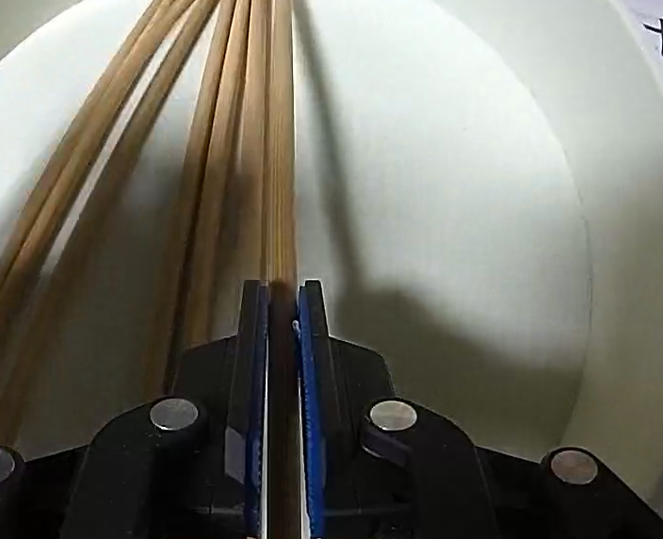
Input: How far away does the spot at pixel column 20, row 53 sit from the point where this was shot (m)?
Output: Approximately 0.22 m.
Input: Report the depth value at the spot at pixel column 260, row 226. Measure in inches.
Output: Depth: 7 in.
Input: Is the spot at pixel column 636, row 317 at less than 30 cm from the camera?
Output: Yes
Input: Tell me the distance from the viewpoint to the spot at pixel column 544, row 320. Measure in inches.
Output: Estimated at 6 in.
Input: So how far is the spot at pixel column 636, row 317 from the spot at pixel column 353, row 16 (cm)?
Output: 14 cm or so.
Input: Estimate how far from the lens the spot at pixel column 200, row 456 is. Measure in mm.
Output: The depth is 77 mm.
